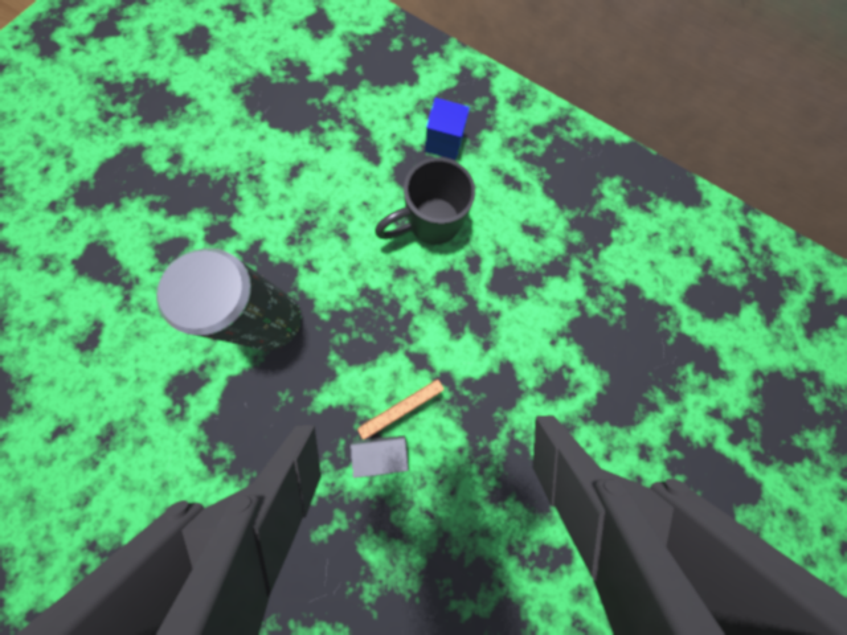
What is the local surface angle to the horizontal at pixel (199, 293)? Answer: 0 deg.
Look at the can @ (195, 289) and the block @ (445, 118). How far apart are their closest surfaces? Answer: 24 cm.
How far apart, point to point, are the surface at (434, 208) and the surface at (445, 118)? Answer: 10 cm.
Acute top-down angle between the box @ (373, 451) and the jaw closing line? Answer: 4 deg.
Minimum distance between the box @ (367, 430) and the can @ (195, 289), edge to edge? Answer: 12 cm.
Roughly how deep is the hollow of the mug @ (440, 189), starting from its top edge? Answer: 6 cm.
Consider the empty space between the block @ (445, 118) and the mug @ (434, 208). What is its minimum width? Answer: 5 cm.
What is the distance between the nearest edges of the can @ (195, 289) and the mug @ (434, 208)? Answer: 11 cm.
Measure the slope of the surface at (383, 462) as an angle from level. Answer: 0 deg.
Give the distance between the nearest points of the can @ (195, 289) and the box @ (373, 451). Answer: 12 cm.
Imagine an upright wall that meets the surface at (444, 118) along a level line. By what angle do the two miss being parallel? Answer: 90 deg.
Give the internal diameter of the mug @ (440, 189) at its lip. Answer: 6 cm.
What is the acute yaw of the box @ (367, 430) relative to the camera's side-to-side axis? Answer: 31 deg.
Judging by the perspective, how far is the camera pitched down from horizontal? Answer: 78 deg.
